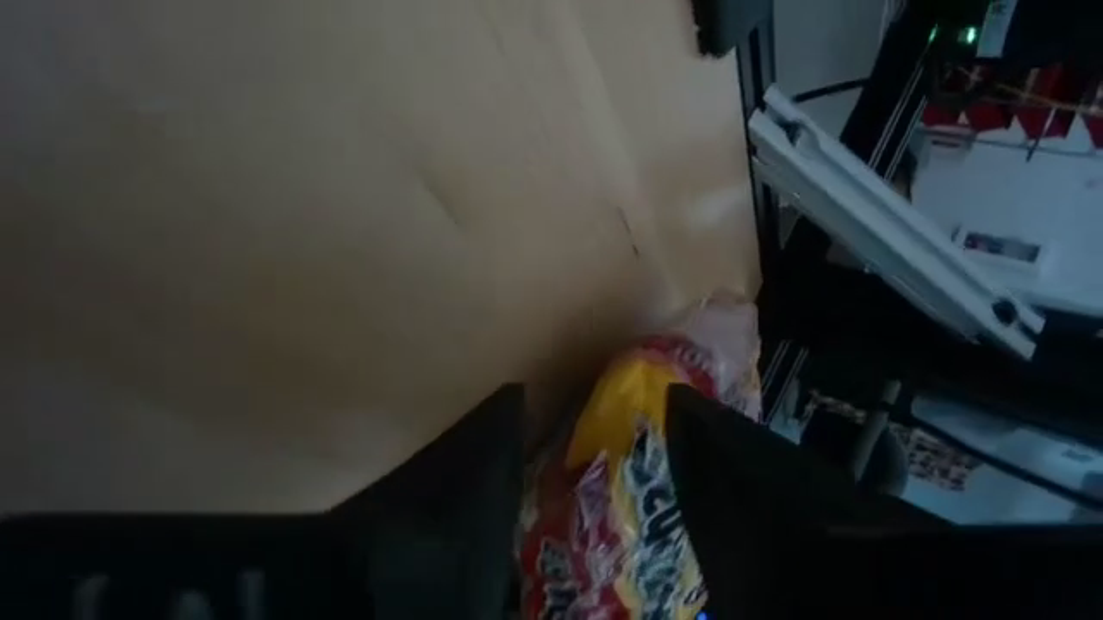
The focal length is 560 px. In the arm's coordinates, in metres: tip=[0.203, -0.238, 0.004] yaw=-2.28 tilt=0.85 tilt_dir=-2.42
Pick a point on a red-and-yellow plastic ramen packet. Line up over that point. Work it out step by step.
Red-and-yellow plastic ramen packet: pixel (629, 483)
Where the gripper would land: (504, 362)
Offset right in the picture ≈ 0.004 m
Offset up in the picture ≈ -0.018 m
Picture right, in the arm's axes = (cos(yaw), sin(yaw)) = (cos(-2.28), sin(-2.28)) = (-0.651, -0.759)
Picture up, in the arm's axes = (-sin(yaw), cos(yaw)) = (0.759, -0.651)
Move = offset right × picture right + offset up × picture up = 0.004 × (-0.651, -0.759) + (-0.018) × (0.759, -0.651) = (-0.016, 0.009) m
New position = tip + move = (0.203, -0.238) + (-0.016, 0.009) = (0.187, -0.229) m
Length of the move = √((-0.016)² + 0.009²) = 0.018 m
Lined up before moving (within 0.02 m)? 0.018 < 0.02, so yes
